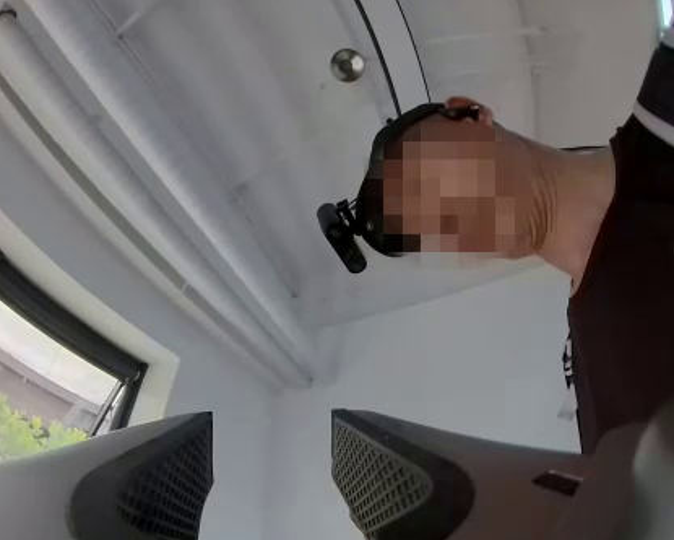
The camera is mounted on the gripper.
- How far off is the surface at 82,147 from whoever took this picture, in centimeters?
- It's roughly 45.5 centimeters from the lens.
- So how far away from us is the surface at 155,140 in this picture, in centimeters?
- Depth: 53.8 centimeters.
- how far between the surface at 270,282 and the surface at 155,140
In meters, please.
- It's about 0.693 meters.
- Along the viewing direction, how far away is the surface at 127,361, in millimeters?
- It's 846 millimeters away.
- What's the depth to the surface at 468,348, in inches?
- Maybe 63.5 inches.
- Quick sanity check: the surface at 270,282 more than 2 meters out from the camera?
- no
